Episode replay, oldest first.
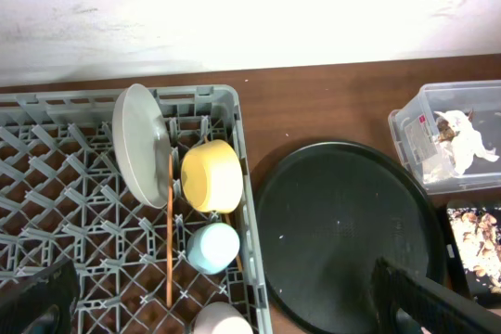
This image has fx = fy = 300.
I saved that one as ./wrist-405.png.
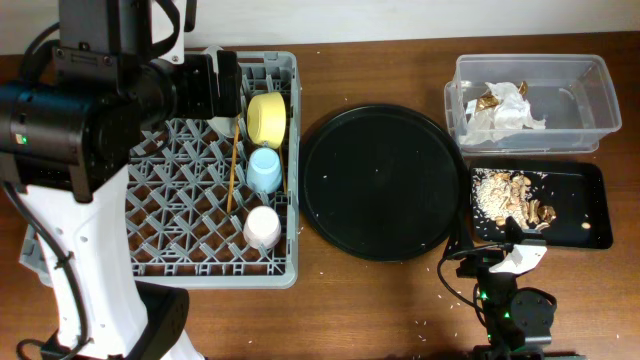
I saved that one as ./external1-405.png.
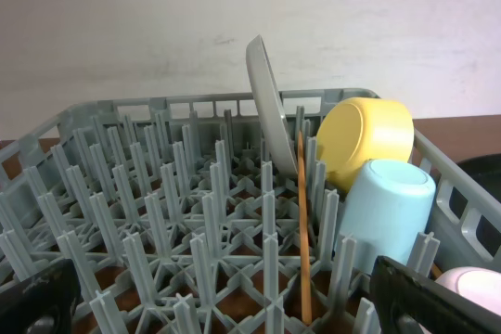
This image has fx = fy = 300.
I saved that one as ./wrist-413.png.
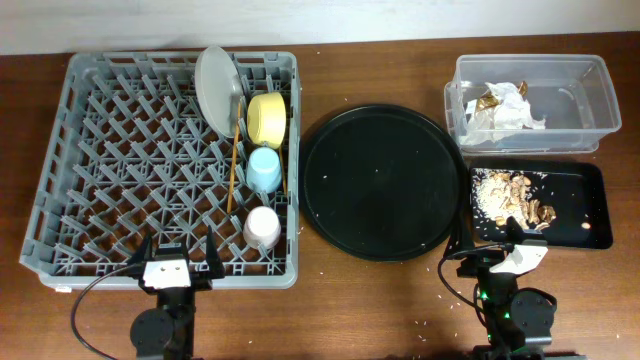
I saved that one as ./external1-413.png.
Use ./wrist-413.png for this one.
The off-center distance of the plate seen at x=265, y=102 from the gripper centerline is 4 cm right.
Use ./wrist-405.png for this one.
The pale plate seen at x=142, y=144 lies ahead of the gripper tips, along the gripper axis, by 38 cm.
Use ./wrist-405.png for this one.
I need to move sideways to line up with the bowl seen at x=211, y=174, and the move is 2 cm left.
